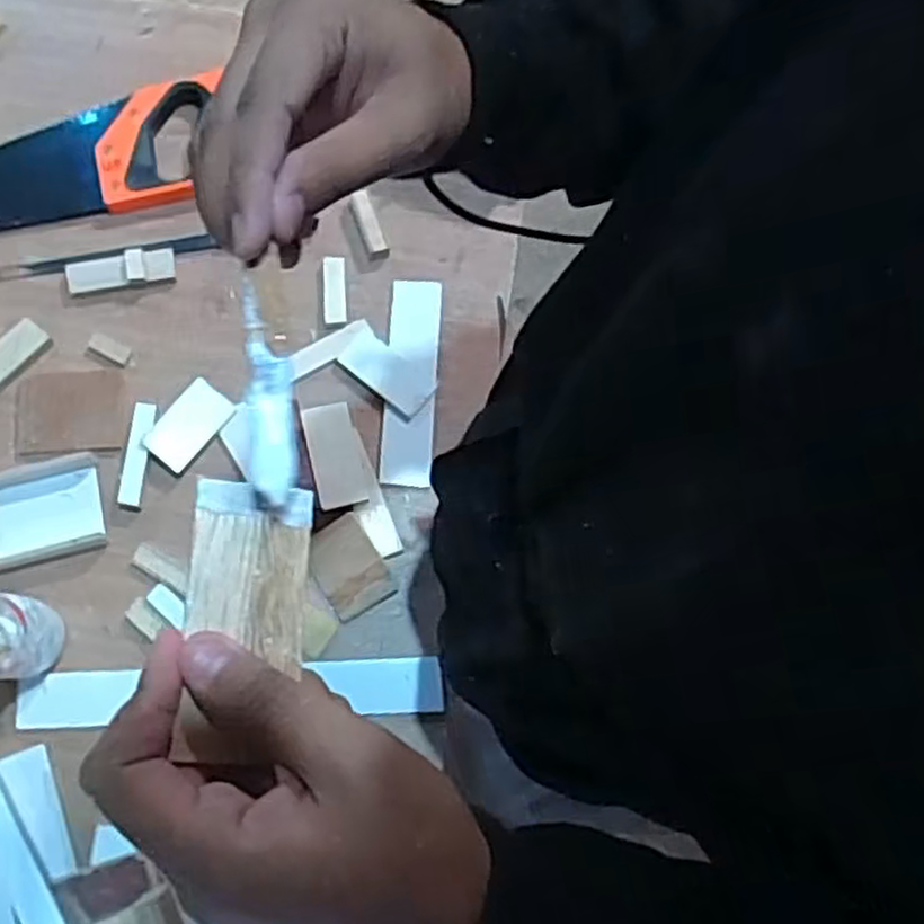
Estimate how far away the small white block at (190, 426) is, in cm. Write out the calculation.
Edges: (218, 390), (157, 460)
Real size ~ 7.9 cm
Size in pixels = sqrt((218 - 157)**2 + (460 - 390)**2) = 93 px
Focal length ~ 870 px
Distance = focal length * real size / size in pixels = 870 * 7.9 / 93 = 73.9 cm
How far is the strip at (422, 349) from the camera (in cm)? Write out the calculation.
Edges: (417, 280), (403, 487)
Real size ~ 18.1 cm
Size in pixels = sqrt((417 - 403)**2 + (487 - 280)**2) = 207 px
Distance = focal length * real size / size in pixels = 870 * 18.1 / 207 = 76.1 cm
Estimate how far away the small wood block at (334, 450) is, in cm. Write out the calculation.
Edges: (326, 404), (351, 506)
Real size ~ 8.8 cm
Size in pixels = sqrt((351 - 326)**2 + (506 - 404)**2) = 105 px
Distance = focal length * real size / size in pixels = 870 * 8.8 / 105 = 72.9 cm
